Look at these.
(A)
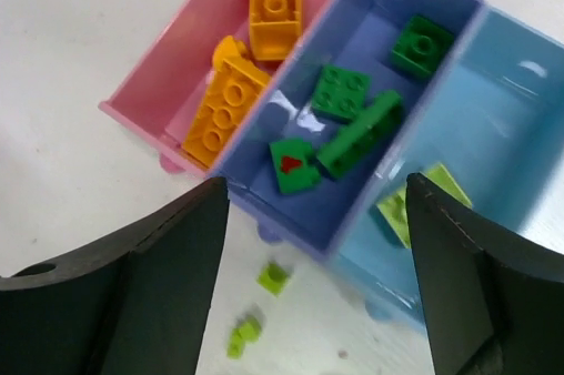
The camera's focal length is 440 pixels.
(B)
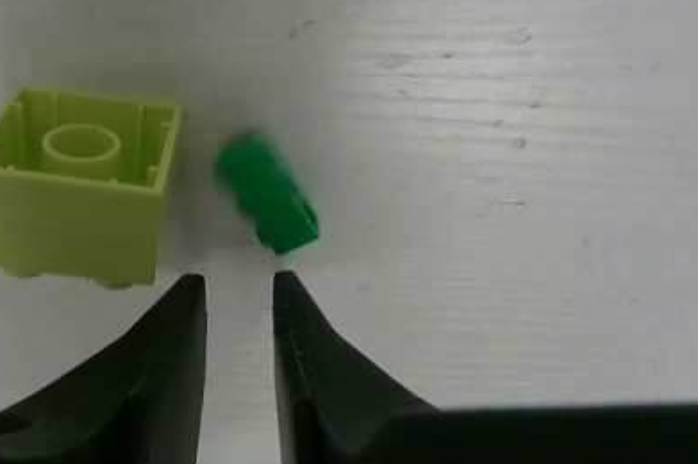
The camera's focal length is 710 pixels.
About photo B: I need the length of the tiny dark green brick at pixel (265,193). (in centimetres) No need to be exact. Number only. 3
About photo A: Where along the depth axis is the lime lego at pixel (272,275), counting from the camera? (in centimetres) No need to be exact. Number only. 27
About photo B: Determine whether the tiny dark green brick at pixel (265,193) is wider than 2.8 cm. Nope.
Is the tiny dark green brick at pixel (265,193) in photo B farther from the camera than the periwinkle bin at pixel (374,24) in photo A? Nope.
